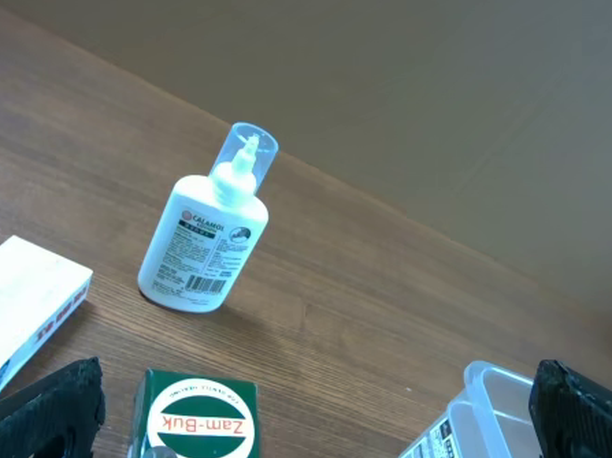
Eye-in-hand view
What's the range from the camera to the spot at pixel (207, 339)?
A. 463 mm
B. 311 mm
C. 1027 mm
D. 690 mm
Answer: B
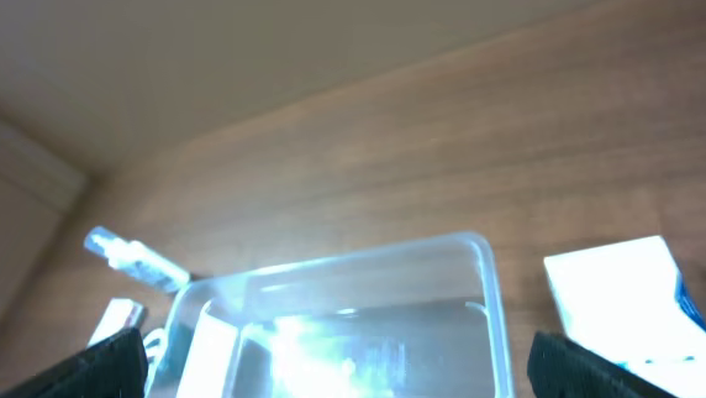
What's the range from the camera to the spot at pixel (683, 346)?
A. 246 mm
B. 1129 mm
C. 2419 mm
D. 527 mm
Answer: A
